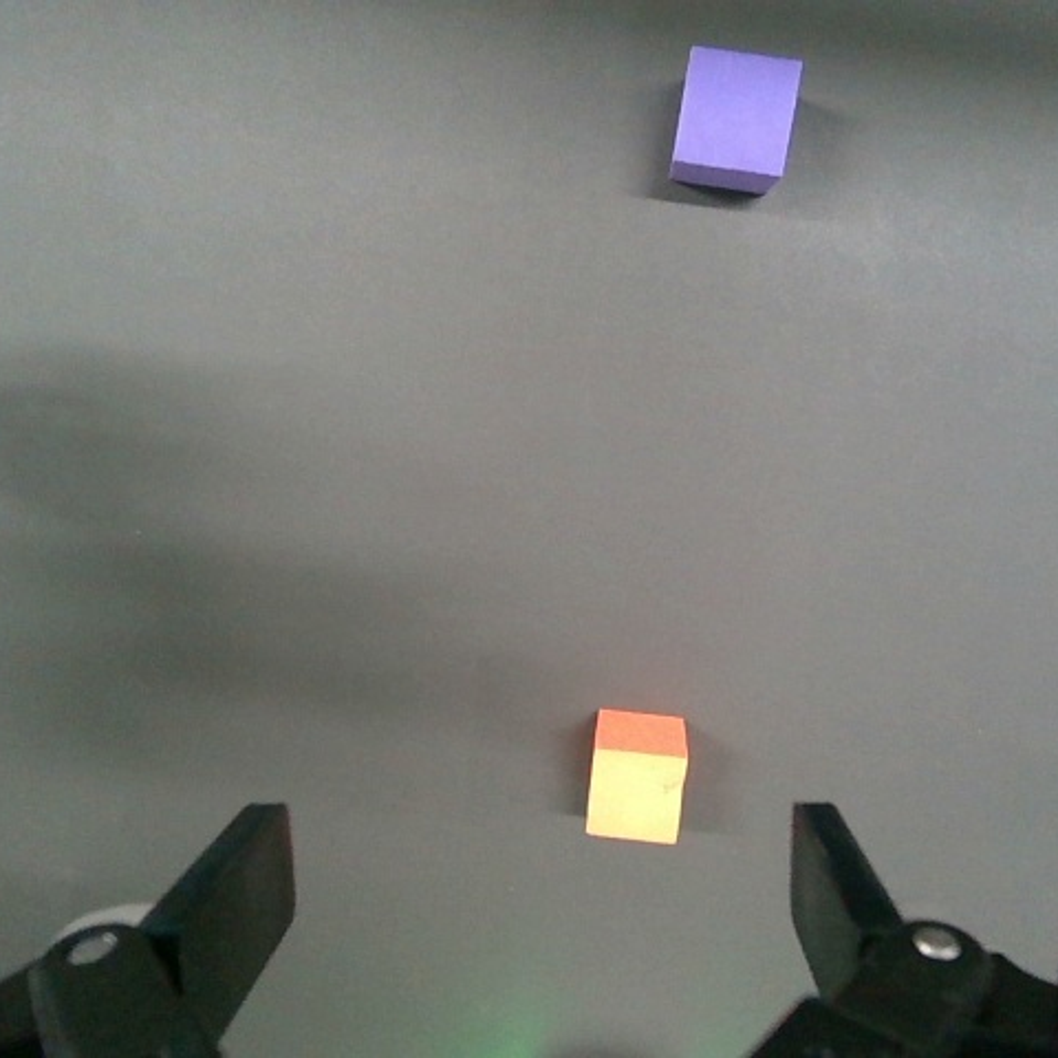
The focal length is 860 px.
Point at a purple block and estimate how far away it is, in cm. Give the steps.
Location: (739, 98)
Opposite edges: (682, 112), (790, 129)
Span in the image = sqrt((790 - 682)^2 + (129 - 112)^2) = 109 px
Real span ≈ 6.0 cm
Depth = focal length * real span / span in the image = 860 * 6.0 / 109 = 47.3 cm
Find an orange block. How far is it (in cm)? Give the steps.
Location: (642, 748)
Opposite edges: (631, 838), (645, 715)
Span in the image = sqrt((645 - 631)^2 + (838 - 715)^2) = 124 px
Real span ≈ 8.1 cm
Depth = focal length * real span / span in the image = 860 * 8.1 / 124 = 56.2 cm
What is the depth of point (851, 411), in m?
0.55
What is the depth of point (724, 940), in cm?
63.1
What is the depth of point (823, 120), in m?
0.51
